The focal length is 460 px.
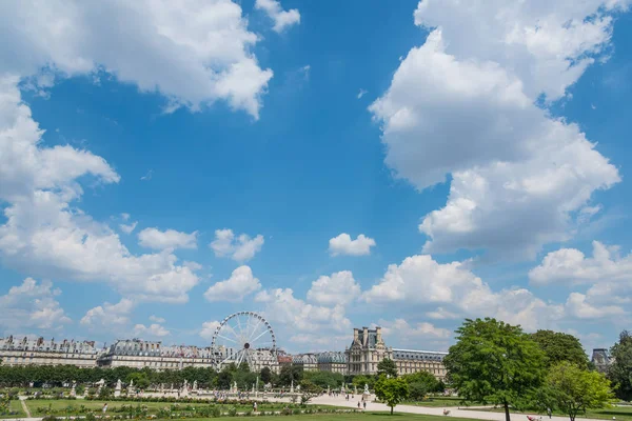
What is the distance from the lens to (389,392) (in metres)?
53.2

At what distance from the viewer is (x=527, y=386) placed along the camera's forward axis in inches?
1320

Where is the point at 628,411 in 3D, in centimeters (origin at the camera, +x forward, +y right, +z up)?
(6419, 4395, -2824)

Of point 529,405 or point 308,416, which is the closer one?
point 529,405

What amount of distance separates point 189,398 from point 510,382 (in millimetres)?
50535

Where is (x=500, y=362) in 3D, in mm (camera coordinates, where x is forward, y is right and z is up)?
(32750, 13272, -10928)

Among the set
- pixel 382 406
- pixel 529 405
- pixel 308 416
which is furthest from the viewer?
pixel 382 406

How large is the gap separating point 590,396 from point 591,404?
1.68m

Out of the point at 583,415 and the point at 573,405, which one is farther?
the point at 583,415

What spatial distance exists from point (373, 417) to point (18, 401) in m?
46.0

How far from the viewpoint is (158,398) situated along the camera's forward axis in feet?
216

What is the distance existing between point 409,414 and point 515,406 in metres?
23.6

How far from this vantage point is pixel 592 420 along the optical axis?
153ft

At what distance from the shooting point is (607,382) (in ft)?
143

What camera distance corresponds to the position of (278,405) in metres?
63.8

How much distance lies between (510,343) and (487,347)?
2.05 m

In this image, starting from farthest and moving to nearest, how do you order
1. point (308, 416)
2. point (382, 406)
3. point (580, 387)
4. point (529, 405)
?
point (382, 406) > point (308, 416) > point (580, 387) > point (529, 405)

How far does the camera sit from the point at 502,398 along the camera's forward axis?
32031mm

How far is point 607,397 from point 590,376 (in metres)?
3.45

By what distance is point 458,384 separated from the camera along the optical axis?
3534cm

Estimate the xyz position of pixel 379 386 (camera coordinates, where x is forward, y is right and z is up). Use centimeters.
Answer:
(5584, 780, -2160)

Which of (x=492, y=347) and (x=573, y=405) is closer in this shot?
(x=492, y=347)

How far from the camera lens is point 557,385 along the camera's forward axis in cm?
3956
